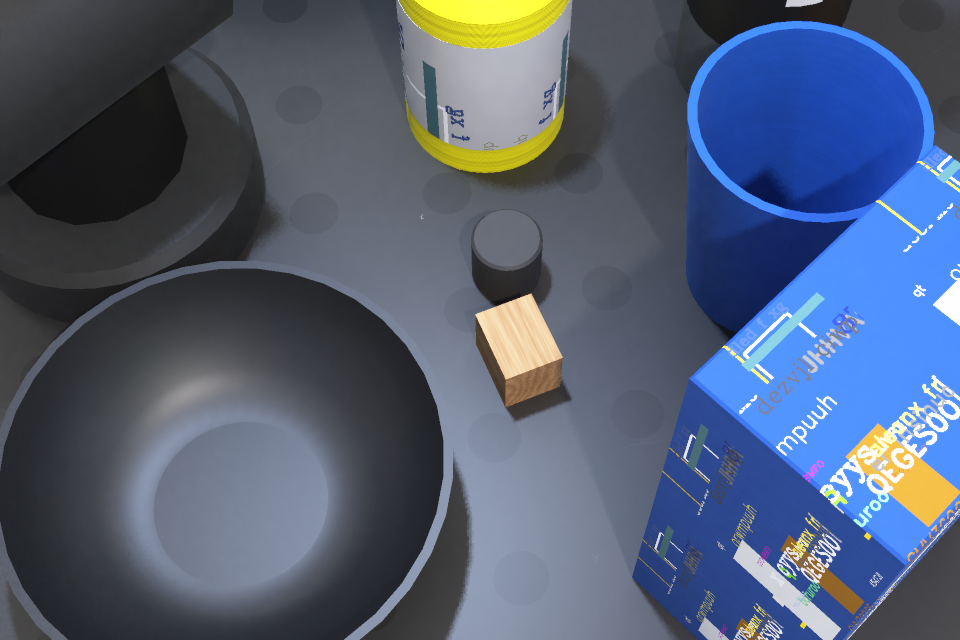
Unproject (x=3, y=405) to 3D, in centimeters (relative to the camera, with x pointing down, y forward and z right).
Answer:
(3.0, 49.2, -16.6)

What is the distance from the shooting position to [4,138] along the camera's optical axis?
15.62 inches

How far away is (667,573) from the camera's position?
1.410 ft

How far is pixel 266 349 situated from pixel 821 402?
223 mm

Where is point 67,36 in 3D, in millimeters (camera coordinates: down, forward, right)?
(-79, 394, -115)

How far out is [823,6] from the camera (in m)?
0.486

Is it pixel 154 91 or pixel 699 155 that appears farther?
pixel 154 91

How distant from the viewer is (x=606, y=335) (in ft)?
1.646

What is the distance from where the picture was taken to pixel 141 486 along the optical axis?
1.550ft

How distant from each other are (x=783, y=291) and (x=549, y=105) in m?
0.200

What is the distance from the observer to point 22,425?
1.471 ft

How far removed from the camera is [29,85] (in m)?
0.394

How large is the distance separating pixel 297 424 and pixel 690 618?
0.147 meters

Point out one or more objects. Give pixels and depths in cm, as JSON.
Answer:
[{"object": "bowl", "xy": [223, 462], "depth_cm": 47.7}, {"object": "block", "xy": [518, 350], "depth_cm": 47.4}]

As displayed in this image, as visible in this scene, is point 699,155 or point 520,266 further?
point 520,266

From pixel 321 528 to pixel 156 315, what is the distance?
0.298 ft

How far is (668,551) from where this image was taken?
41.5 cm

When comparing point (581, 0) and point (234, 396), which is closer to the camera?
point (234, 396)
